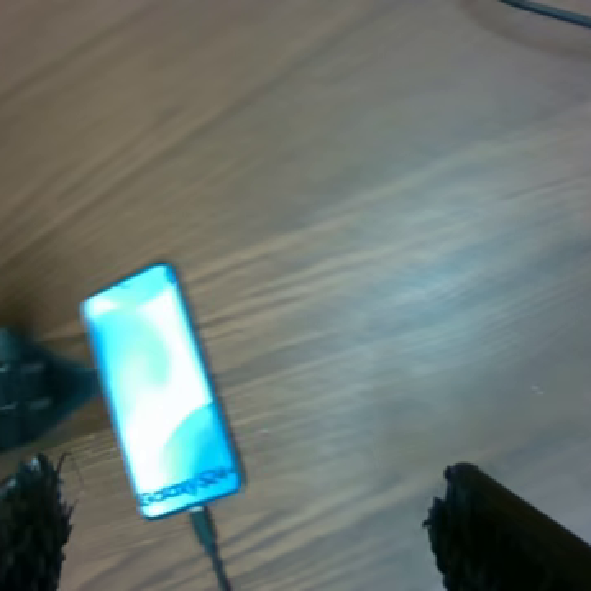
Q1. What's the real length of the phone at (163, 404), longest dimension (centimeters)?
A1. 15.9 cm

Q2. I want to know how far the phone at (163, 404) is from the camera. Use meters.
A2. 0.354 m

